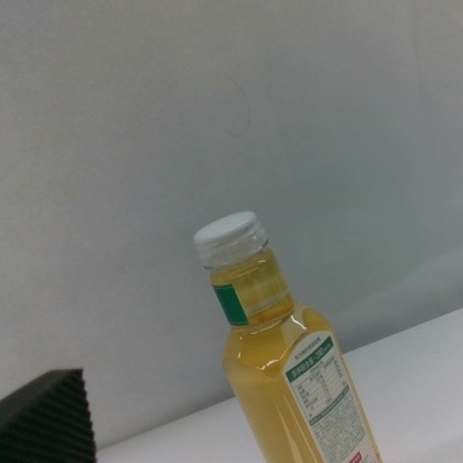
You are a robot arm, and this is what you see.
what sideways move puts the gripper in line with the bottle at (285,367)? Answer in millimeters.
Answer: Left: 28 mm.
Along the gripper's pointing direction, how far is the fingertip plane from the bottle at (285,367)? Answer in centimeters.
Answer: 19.9 cm.
